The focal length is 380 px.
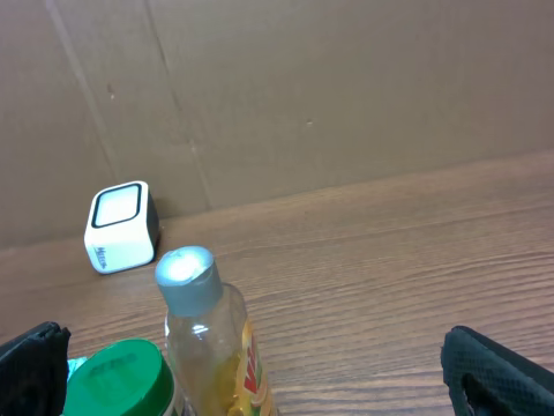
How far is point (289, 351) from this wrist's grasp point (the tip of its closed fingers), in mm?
259

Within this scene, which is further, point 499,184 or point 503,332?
point 499,184

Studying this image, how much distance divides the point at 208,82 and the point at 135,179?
0.702 feet

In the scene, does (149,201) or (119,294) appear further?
(149,201)

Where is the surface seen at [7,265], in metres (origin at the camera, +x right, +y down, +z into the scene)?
(-0.467, 0.099, 0.627)

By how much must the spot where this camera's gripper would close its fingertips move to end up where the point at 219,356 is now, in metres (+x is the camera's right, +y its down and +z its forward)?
(-0.026, 0.043, 0.099)

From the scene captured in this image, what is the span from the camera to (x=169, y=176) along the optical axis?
63.5 cm

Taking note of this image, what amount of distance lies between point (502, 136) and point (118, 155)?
619 mm

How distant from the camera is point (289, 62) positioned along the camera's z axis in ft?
1.799

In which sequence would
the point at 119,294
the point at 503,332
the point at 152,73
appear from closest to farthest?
the point at 503,332, the point at 119,294, the point at 152,73

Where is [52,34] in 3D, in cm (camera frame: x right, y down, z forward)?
(-33.5, -26.0, 54.1)

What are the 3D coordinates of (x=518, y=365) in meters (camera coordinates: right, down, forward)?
(0.046, 0.030, 0.072)

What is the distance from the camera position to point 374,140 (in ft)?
1.953

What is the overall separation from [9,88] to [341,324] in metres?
0.616

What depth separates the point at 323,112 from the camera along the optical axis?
0.579 metres

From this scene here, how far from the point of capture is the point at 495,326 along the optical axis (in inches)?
12.41

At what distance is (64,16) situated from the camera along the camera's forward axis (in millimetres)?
530

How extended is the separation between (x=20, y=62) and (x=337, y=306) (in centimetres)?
59.1

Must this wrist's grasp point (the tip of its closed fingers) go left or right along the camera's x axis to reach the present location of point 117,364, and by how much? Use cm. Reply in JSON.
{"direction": "left", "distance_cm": 10.4}

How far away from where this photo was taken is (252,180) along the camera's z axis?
63.4 centimetres

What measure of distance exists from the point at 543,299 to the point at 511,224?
0.424 feet

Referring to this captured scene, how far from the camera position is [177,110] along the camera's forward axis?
0.585 m

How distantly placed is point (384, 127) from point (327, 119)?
9.1cm

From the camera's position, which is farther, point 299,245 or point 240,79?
point 240,79

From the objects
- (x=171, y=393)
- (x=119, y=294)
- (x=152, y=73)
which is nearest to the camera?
(x=171, y=393)

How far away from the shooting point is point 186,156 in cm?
61.8

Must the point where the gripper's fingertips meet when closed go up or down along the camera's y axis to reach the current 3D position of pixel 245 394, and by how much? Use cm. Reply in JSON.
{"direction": "down", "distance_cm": 6.8}
